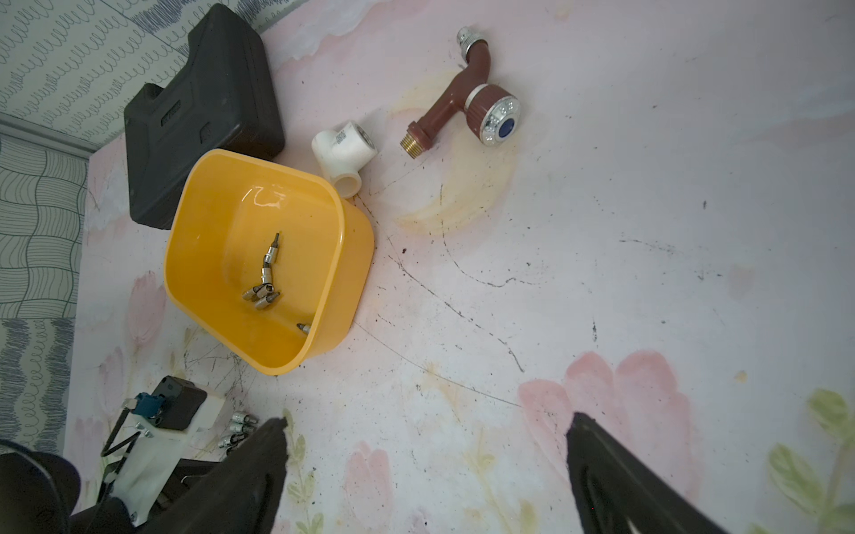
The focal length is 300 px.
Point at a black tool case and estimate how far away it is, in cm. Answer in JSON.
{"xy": [215, 108], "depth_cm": 33.6}
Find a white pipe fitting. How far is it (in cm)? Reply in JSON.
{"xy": [343, 151], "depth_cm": 28.7}
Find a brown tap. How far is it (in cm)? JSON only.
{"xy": [488, 104], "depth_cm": 22.8}
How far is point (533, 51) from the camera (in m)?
0.26
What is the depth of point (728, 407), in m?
0.18
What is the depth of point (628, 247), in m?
0.21
